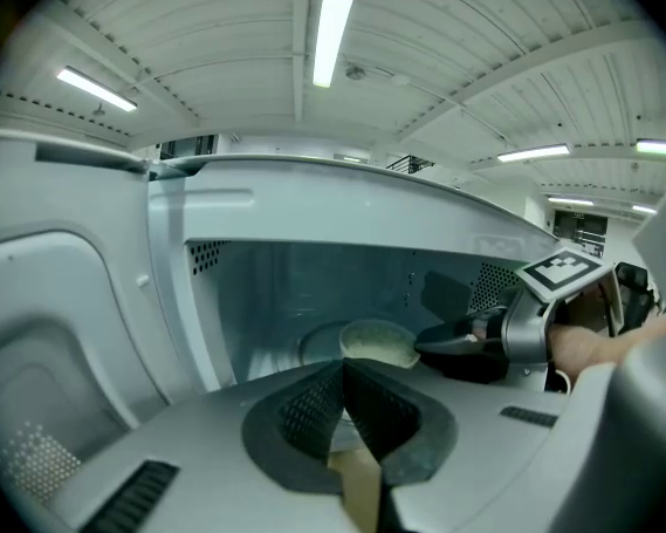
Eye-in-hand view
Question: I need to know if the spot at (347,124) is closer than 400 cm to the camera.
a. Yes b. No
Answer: a

